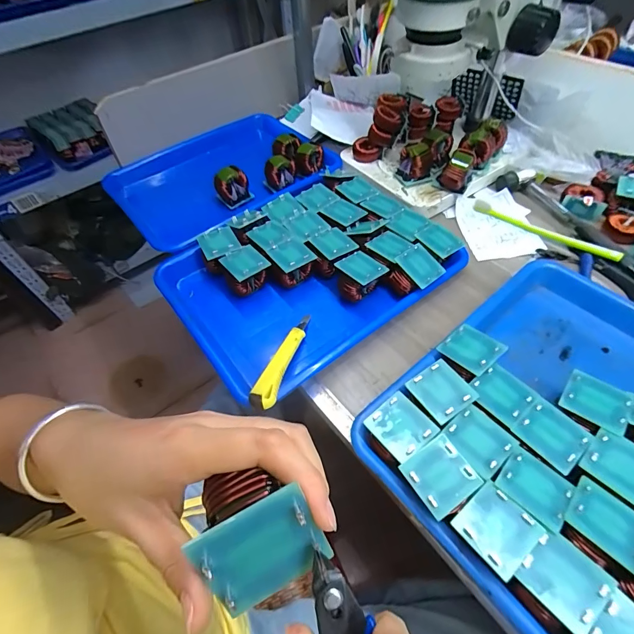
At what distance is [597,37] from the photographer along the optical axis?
715 millimetres

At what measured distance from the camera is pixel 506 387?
32.6 centimetres

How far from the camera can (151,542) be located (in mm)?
146

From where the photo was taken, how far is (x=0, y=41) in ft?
3.094

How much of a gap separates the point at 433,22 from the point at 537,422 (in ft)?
1.475

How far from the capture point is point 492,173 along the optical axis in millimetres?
566

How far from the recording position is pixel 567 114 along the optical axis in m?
0.556

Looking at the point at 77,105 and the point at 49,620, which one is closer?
the point at 49,620

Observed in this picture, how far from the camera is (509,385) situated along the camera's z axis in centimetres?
32.7

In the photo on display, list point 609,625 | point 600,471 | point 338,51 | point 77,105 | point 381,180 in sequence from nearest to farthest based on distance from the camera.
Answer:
point 609,625 < point 600,471 < point 381,180 < point 338,51 < point 77,105

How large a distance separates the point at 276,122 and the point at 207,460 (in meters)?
0.736

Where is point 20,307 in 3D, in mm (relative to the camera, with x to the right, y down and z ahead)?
(-1102, -34, 1326)

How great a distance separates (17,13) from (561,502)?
1503 mm

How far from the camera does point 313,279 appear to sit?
1.544 feet

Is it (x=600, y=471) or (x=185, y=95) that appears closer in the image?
(x=600, y=471)

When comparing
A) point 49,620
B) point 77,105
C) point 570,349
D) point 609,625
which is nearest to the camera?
point 49,620

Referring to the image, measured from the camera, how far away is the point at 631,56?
2.420 ft

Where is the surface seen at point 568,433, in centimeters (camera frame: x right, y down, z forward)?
(20.3, 9.4, 29.7)

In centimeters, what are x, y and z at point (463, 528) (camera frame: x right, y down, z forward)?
(10.4, 15.1, 26.1)

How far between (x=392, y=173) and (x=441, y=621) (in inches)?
23.03

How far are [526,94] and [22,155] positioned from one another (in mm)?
1463

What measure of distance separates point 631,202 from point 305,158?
18.36 inches

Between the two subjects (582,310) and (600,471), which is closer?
(600,471)
